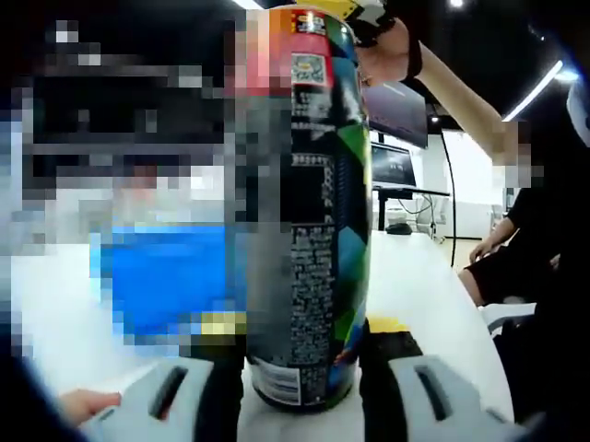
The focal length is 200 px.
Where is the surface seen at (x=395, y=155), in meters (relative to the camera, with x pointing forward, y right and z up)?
(0.938, 0.511, 0.385)

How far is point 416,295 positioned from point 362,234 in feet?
0.66

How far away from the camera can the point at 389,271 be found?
11.47 inches

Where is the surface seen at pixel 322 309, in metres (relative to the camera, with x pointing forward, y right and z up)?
(0.061, 0.007, -0.028)

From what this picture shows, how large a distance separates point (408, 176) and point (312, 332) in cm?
111.7

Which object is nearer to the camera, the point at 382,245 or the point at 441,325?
the point at 441,325

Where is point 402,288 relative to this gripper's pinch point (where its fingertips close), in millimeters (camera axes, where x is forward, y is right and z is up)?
(99, 134, -33)

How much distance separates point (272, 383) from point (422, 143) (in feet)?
4.13

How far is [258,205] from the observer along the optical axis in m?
0.06

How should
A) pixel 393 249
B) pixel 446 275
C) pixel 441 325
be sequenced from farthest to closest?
pixel 393 249 > pixel 446 275 > pixel 441 325

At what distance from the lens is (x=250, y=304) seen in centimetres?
6.5

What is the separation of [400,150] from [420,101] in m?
0.41

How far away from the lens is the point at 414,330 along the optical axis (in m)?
0.14

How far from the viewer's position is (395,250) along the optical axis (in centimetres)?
40.9

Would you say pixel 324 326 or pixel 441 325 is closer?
pixel 324 326

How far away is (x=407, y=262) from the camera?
32.1 cm

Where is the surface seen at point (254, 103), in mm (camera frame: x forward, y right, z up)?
(59, -17, 43)

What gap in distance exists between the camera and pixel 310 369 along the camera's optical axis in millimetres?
63

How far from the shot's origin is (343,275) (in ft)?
0.20

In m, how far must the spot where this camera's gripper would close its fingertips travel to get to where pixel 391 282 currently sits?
0.18

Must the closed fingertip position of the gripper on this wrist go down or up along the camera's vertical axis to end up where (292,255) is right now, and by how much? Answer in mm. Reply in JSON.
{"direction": "up", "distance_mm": 41}

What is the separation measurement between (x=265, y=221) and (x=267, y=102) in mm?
42

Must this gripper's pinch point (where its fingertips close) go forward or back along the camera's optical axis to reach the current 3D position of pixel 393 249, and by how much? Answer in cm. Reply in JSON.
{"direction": "forward", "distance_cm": 29.8}

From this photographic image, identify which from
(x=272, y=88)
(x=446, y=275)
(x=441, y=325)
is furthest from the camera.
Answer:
(x=446, y=275)

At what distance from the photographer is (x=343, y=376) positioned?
6.9cm

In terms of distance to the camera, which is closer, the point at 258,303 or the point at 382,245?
the point at 258,303

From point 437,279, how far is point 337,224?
0.886ft
